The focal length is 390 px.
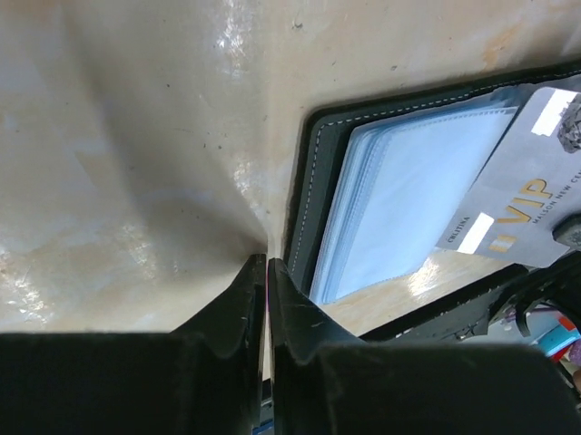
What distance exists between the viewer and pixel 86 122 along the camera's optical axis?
8.1cm

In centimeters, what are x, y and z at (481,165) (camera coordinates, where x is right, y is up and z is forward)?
(7.3, 2.0, 15.4)

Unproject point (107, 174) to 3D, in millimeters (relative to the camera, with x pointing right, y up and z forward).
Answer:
(-44, 10, 92)

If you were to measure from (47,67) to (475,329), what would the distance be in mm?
439

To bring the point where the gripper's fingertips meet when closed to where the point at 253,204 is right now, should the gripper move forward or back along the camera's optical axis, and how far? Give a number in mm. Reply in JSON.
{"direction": "back", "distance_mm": 23}

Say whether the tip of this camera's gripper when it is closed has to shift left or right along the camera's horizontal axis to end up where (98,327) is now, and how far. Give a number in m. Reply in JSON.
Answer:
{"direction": "left", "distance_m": 0.057}

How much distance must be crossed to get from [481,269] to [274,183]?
0.786 ft

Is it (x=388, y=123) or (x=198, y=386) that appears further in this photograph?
(x=388, y=123)

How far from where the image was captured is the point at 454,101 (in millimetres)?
128

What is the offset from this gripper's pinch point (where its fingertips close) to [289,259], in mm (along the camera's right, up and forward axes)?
(9, 3, 3)

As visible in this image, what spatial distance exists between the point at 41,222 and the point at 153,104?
0.041 meters

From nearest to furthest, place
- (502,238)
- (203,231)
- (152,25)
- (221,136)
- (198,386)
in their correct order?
(198,386) < (152,25) < (221,136) < (203,231) < (502,238)

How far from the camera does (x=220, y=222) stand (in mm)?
124

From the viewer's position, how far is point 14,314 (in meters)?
0.109

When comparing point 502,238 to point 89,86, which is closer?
point 89,86

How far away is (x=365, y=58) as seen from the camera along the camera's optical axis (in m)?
0.106

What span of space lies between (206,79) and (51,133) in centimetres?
3.5

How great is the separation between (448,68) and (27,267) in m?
0.136

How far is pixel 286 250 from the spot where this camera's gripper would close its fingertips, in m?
0.011

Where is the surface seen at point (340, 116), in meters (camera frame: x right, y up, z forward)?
(0.014, 0.028, 0.112)

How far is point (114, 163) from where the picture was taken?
91mm

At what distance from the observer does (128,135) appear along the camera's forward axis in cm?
8.8

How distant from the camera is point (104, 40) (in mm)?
72

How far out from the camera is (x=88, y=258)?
108mm

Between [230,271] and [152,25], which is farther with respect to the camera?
[230,271]

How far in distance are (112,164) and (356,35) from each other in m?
0.068

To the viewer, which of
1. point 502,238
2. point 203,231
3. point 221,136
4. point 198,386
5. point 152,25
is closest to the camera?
point 198,386
